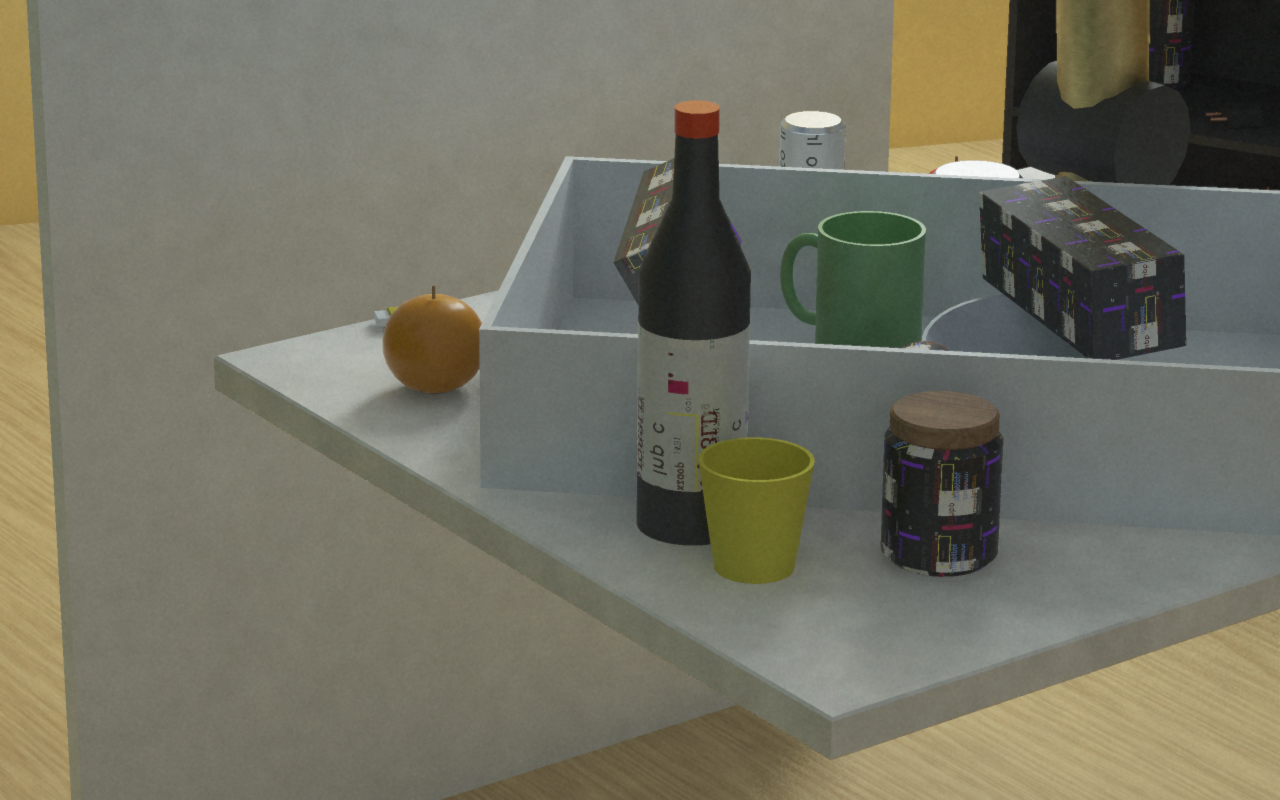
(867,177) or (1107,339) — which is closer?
(1107,339)

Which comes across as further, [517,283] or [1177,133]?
[1177,133]

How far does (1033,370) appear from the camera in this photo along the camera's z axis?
248.8cm

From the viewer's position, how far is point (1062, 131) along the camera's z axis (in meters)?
2.909

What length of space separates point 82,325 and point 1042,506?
91.3cm

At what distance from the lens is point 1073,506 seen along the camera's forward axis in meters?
2.521

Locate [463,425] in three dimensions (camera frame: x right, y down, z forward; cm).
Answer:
(-13.1, 1.9, 268.5)

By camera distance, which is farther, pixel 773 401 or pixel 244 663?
pixel 244 663

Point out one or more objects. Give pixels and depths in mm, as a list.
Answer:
- box (1083, 269): 2587 mm
- mug (863, 279): 2740 mm

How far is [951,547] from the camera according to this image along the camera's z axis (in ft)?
7.955

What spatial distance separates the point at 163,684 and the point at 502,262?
0.483m

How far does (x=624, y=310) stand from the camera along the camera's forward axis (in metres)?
2.909

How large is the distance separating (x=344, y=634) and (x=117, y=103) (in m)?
0.575

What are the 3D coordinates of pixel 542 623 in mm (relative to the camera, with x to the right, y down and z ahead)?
(-92, 211, 3434)

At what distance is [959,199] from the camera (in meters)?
2.862

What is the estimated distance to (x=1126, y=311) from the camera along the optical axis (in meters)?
2.594

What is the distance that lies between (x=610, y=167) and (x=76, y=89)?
0.447 m

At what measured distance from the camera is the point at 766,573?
2423 millimetres
